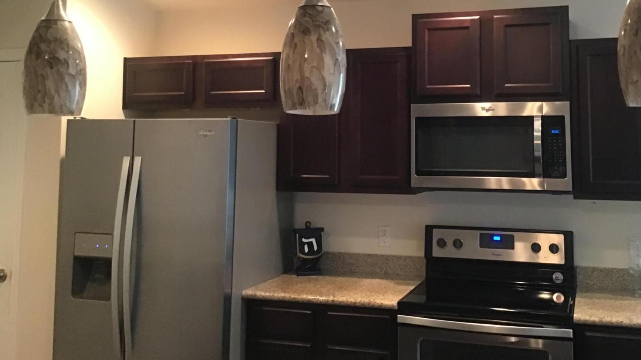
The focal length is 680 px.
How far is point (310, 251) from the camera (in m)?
3.69
